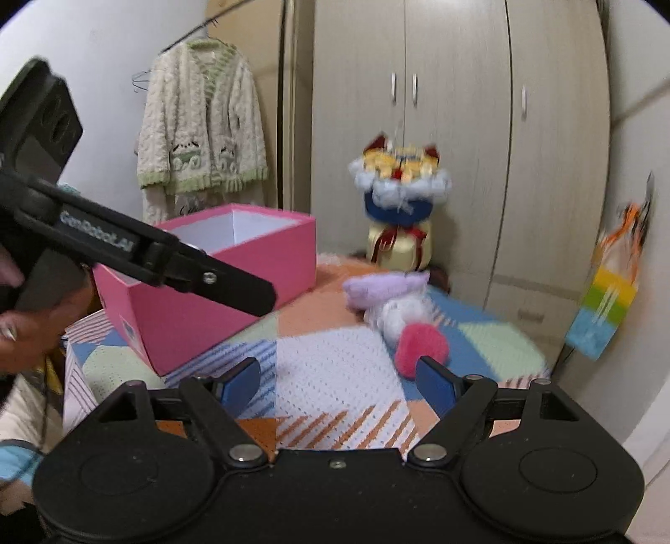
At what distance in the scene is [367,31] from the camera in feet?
2.67

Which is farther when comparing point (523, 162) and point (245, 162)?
point (245, 162)

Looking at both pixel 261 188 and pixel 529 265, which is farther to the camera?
pixel 261 188

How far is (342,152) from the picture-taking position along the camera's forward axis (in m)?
1.05

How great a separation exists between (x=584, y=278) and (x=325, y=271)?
2.963 feet

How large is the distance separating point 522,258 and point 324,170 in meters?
0.78

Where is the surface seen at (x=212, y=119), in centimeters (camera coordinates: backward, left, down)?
(-104.1, 49.9, -69.7)

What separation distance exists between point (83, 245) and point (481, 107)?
1051 mm

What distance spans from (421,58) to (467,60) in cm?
15.4

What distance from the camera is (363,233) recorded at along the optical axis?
3.753 ft

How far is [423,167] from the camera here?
75.1 centimetres

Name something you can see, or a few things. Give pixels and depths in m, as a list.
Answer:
- wardrobe (457, 126): 0.844 m
- doll (390, 297): 0.372 m
- ball (419, 345): 0.307 m
- knitted cardigan (201, 134): 1.013 m

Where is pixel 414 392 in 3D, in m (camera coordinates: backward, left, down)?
(-0.297, -0.079, 0.100)

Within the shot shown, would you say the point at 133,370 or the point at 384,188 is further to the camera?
the point at 384,188

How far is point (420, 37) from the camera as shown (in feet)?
2.48

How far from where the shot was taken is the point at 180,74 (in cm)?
86.2

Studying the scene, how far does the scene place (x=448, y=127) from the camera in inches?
33.81

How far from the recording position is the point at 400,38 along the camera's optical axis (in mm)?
782
